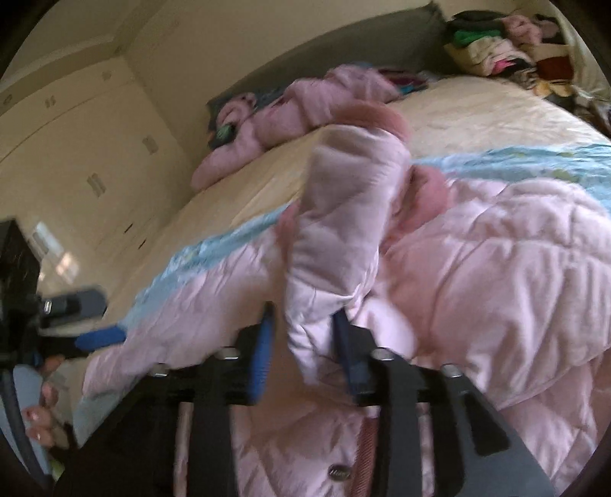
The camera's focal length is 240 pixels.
Operator: Which is more close to camera, the spot at pixel (x=329, y=196) or the spot at pixel (x=253, y=380)? Reply in plain English.
Robot: Between the spot at pixel (x=329, y=196) and the spot at pixel (x=253, y=380), the lens is nearest to the spot at pixel (x=253, y=380).
Operator: Guess how far the spot at pixel (x=225, y=278) is from the lens. No need to be exact. Reply in plain English.
Robot: In this image, the depth of the spot at pixel (x=225, y=278) is roughly 33 cm.
Operator: Of the spot at pixel (x=222, y=178) and the spot at pixel (x=226, y=320), is the latter farther from the camera? Write 1 for yes and 0 for no.
Robot: 0
Operator: Estimate how far from the lens the spot at pixel (x=332, y=380) is. No need to be exact. Reply in plain English.
Robot: The range from the camera to the spot at pixel (x=332, y=380) is 10 cm.
Operator: Quick one: depth of the spot at pixel (x=108, y=193)? No need to be exact. Reply in plain English.
Robot: From the lens, the spot at pixel (x=108, y=193) is about 153 cm away.
Operator: Distance from the spot at pixel (x=329, y=196) to the spot at pixel (x=332, y=380)? No need to be exact. Reply in plain English.
Robot: Between the spot at pixel (x=332, y=380) and the spot at pixel (x=329, y=196), the distance is 9 cm.
